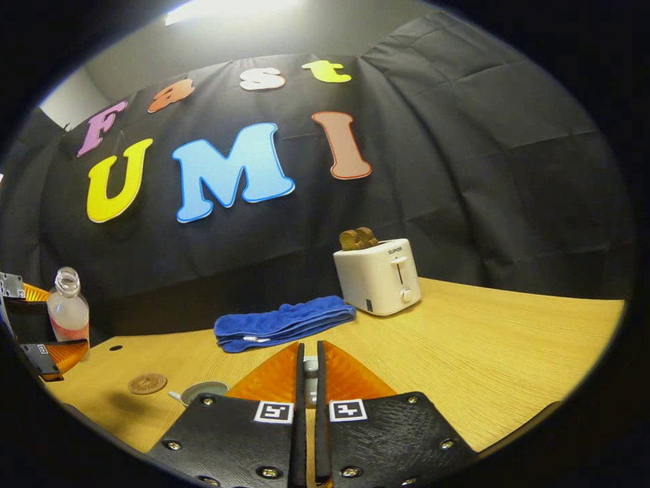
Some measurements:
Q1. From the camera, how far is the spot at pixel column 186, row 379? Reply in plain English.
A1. From where the picture was taken, the spot at pixel column 186, row 379 is about 26.6 cm away.

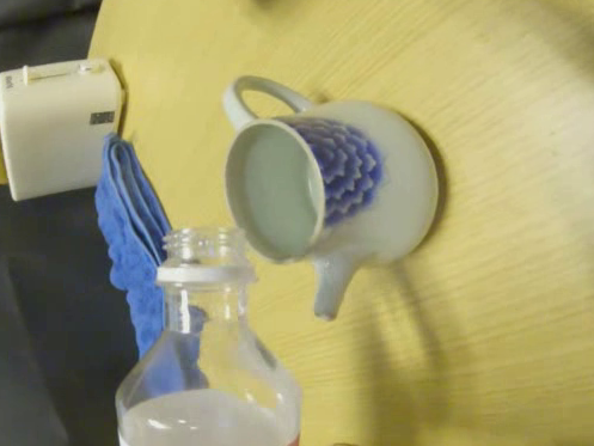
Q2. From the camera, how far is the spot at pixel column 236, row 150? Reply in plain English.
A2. From where the picture was taken, the spot at pixel column 236, row 150 is about 16.5 cm away.

